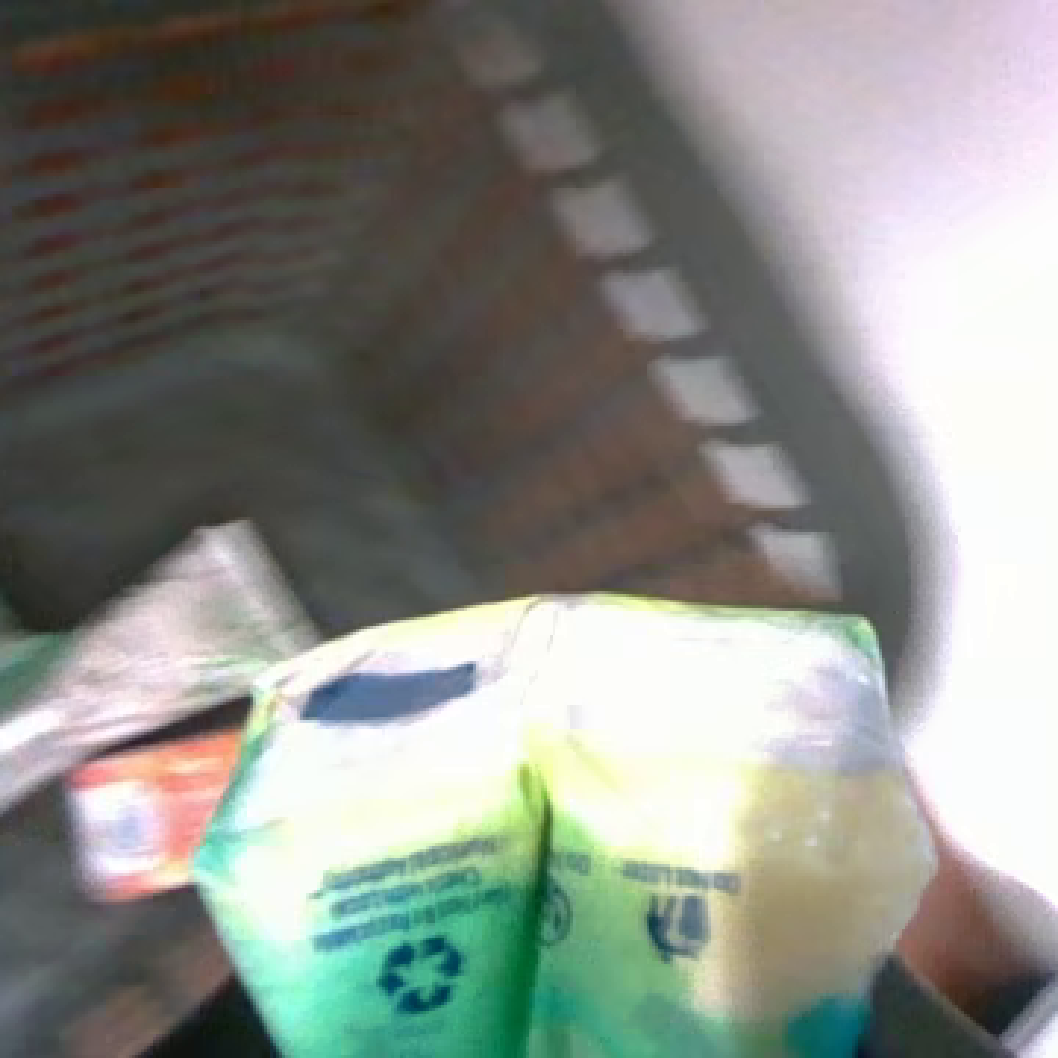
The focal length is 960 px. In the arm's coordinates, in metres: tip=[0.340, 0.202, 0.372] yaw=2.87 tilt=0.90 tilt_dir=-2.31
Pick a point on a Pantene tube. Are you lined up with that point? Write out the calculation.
Pantene tube: pixel (180, 645)
Going straight down, the gripper lands at: (147, 845)
Offset right in the image ≈ 0.000 m
Offset up in the image ≈ 0.078 m
Image right, in the arm's axes = (cos(yaw), sin(yaw)) = (cos(2.87), sin(2.87)) = (-0.963, 0.268)
Image up, in the arm's axes = (-sin(yaw), cos(yaw)) = (-0.268, -0.963)
Move = offset right × image right + offset up × image up = 0.000 × (-0.963, 0.268) + 0.078 × (-0.268, -0.963) = (-0.021, -0.075) m
Goal = tip + move = (0.340, 0.202) + (-0.021, -0.075) = (0.319, 0.127) m
Distance to move = √((-0.021)² + (-0.075)²) = 0.078 m
Lined up (within 0.02 m)? 0.078 ≥ 0.02, so no
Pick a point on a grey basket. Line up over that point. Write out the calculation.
Grey basket: pixel (292, 265)
Going straight down, the gripper lands at: (147, 845)
Offset right in the image ≈ 0.021 m
Offset up in the image ≈ 0.250 m
Image right, in the arm's axes = (cos(yaw), sin(yaw)) = (cos(2.87), sin(2.87)) = (-0.963, 0.268)
Image up, in the arm's axes = (-sin(yaw), cos(yaw)) = (-0.268, -0.963)
Move = offset right × image right + offset up × image up = 0.021 × (-0.963, 0.268) + 0.250 × (-0.268, -0.963) = (-0.087, -0.235) m
Goal = tip + move = (0.340, 0.202) + (-0.087, -0.235) = (0.253, -0.033) m
Distance to move = √((-0.087)² + (-0.235)²) = 0.251 m
Already lined up (within 0.02 m)? 0.251 ≥ 0.02, so no
